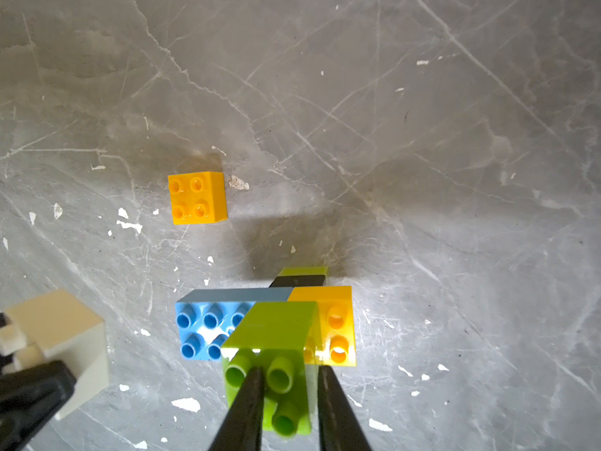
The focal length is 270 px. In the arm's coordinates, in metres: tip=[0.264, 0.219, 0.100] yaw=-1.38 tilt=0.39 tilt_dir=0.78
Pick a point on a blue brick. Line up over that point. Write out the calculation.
Blue brick: pixel (210, 311)
Spot straight below the gripper: (289, 378)
Error right in the picture ≈ -0.050 m
Error up in the picture ≈ 0.003 m
Picture right, in the arm's axes = (cos(yaw), sin(yaw)) = (cos(-1.38), sin(-1.38)) = (0.190, -0.982)
Picture up, in the arm's axes = (-sin(yaw), cos(yaw)) = (0.982, 0.190)
Move = error right × picture right + error up × picture up = -0.050 × (0.190, -0.982) + 0.003 × (0.982, 0.190) = (-0.007, 0.050) m
Goal = tip + move = (0.264, 0.219) + (-0.007, 0.050) = (0.257, 0.269) m
Length of the move = √((-0.007)² + 0.050²) = 0.050 m
Lined up already (within 0.02 m)? 0.050 ≥ 0.02, so no
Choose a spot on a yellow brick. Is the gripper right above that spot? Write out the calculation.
Yellow brick: pixel (196, 191)
Spot straight below the gripper: (289, 378)
Error right in the picture ≈ -0.078 m
Error up in the picture ≈ 0.061 m
Picture right, in the arm's axes = (cos(yaw), sin(yaw)) = (cos(-1.38), sin(-1.38)) = (0.190, -0.982)
Picture up, in the arm's axes = (-sin(yaw), cos(yaw)) = (0.982, 0.190)
Move = error right × picture right + error up × picture up = -0.078 × (0.190, -0.982) + 0.061 × (0.982, 0.190) = (0.045, 0.088) m
Goal = tip + move = (0.264, 0.219) + (0.045, 0.088) = (0.309, 0.307) m
Length of the move = √(0.045² + 0.088²) = 0.099 m
Lined up (within 0.02 m)? 0.099 ≥ 0.02, so no
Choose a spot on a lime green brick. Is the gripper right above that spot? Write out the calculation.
Lime green brick: pixel (275, 339)
Spot straight below the gripper: (289, 378)
Error right in the picture ≈ -0.004 m
Error up in the picture ≈ 0.014 m
Picture right, in the arm's axes = (cos(yaw), sin(yaw)) = (cos(-1.38), sin(-1.38)) = (0.190, -0.982)
Picture up, in the arm's axes = (-sin(yaw), cos(yaw)) = (0.982, 0.190)
Move = error right × picture right + error up × picture up = -0.004 × (0.190, -0.982) + 0.014 × (0.982, 0.190) = (0.013, 0.007) m
Goal = tip + move = (0.264, 0.219) + (0.013, 0.007) = (0.277, 0.226) m
Length of the move = √(0.013² + 0.007²) = 0.015 m
Lined up (within 0.02 m)? 0.015 < 0.02, so yes
